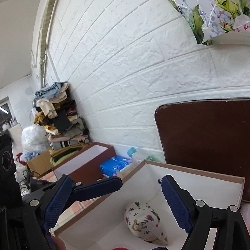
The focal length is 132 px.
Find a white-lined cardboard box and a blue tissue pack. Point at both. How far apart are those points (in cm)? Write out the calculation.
White-lined cardboard box: pixel (198, 176), depth ≈ 22.0 cm
Blue tissue pack: pixel (115, 165), depth ≈ 51.1 cm
Gap across the image ≈ 17.0 cm
Depth gap = 51.1 − 22.0 = 29.1 cm
Total distance = √(gap across the image² + depth gap²) = √(17.0² + 29.1²) = 33.7 cm
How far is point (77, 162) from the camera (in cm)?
60.0
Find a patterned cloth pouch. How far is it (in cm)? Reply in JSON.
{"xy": [144, 222], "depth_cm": 20.3}
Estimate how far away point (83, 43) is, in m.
0.385
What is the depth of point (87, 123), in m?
0.713
